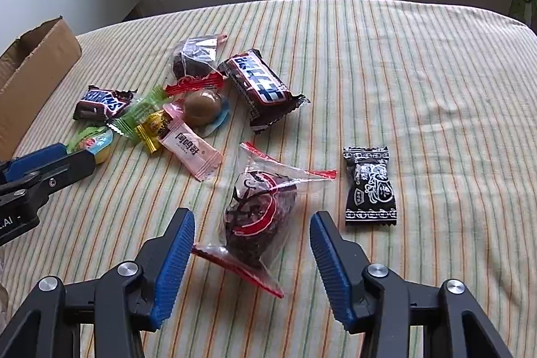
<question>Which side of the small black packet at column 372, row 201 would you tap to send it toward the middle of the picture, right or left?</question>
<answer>Right</answer>
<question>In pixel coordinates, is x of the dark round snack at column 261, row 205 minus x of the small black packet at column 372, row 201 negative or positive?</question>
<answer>Negative</answer>
